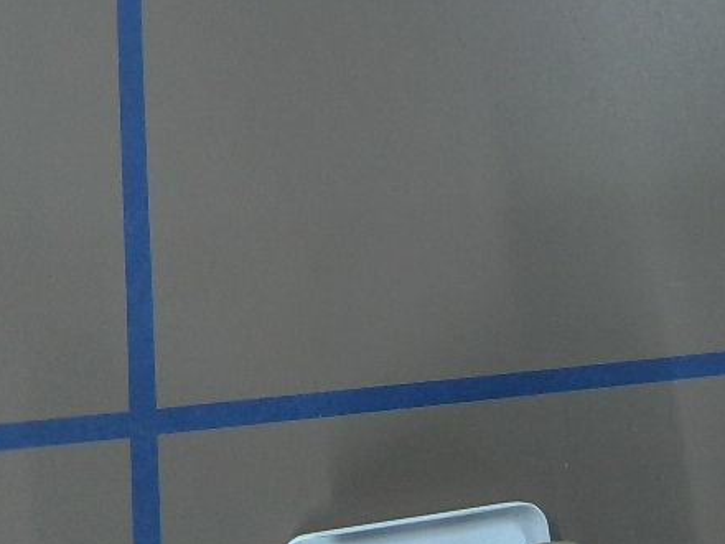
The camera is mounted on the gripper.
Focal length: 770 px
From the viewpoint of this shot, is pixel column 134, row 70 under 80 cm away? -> Yes
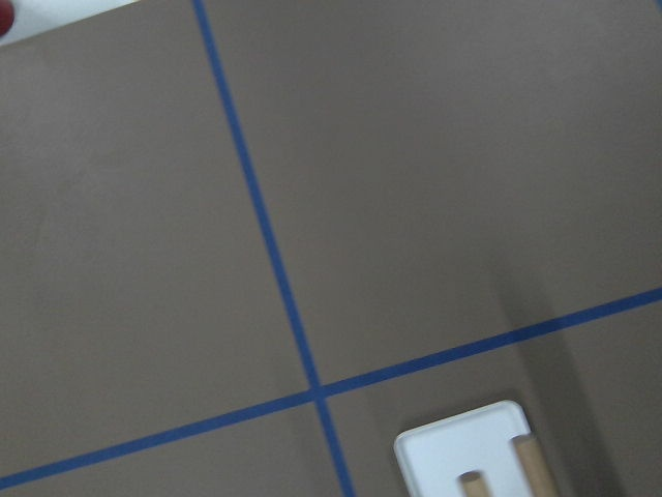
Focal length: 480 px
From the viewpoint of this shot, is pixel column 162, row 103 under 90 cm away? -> Yes
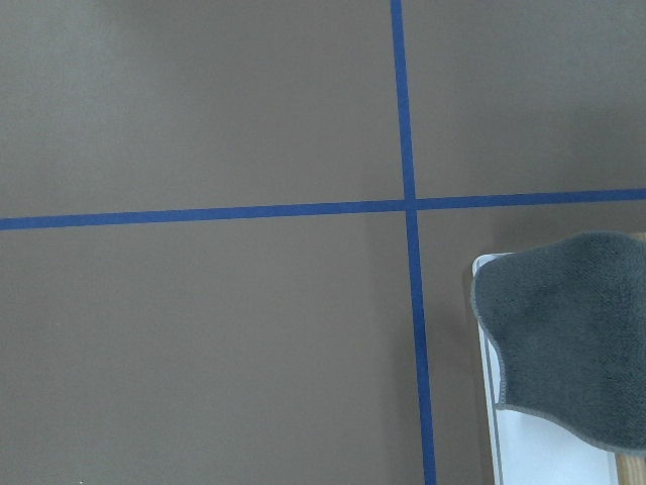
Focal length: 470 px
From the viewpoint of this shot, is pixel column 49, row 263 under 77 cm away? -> Yes
